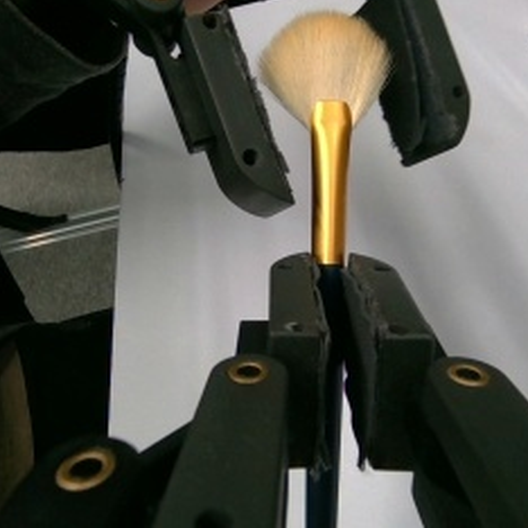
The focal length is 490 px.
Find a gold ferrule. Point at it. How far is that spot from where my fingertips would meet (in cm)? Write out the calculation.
Where the fingertips would meet: at (318, 295), depth ≈ 11.2 cm
Gold ferrule: at (326, 179), depth ≈ 9.3 cm
Forward = object depth − fingertip depth = 9.3 − 11.2 = -1.9 cm
Right of the fingertips ≈ 0.0 cm
Down from the fingertips ≈ -2.3 cm
Straight-line distance = √(forward² + right² + down²) = √((-1.9)² + 0.0² + (-2.3)²) = 3.0 cm
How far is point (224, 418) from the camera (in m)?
0.061
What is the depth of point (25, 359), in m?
0.355
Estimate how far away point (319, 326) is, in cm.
7.6
